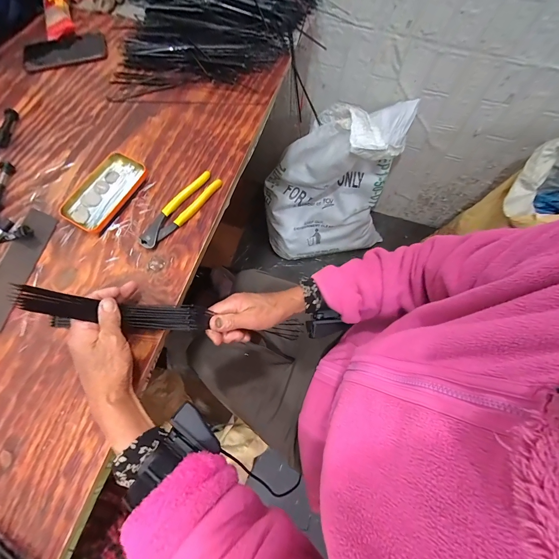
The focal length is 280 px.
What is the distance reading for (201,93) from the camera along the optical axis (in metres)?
0.57

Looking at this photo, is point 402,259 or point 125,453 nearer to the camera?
point 125,453

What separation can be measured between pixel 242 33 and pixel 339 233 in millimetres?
728

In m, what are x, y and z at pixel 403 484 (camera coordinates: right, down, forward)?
(0.094, 0.157, 0.212)

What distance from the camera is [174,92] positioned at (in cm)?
56.9

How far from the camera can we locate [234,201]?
121.1 cm

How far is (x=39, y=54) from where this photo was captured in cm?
68.5

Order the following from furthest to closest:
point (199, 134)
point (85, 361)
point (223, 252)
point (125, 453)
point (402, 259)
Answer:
point (223, 252), point (199, 134), point (402, 259), point (85, 361), point (125, 453)

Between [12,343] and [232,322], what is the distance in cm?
32.3

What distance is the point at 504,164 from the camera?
0.96m

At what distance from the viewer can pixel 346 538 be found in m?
0.20

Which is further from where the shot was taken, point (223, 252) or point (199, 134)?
point (223, 252)

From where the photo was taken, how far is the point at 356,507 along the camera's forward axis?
0.22 m

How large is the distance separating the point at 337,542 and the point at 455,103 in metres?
1.09

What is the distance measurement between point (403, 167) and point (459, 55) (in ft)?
1.31

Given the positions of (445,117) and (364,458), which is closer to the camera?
(364,458)

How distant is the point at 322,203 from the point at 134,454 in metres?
0.97

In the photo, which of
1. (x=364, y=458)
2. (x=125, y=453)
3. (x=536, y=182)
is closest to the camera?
(x=364, y=458)

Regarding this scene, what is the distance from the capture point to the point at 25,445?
1.182ft

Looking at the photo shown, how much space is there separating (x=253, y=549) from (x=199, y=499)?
0.06 m

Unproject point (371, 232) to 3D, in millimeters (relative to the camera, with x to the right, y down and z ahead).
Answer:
(421, -217, 1275)

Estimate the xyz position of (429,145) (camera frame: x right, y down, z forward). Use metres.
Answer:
(0.520, -0.463, 0.959)

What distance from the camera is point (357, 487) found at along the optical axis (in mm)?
235
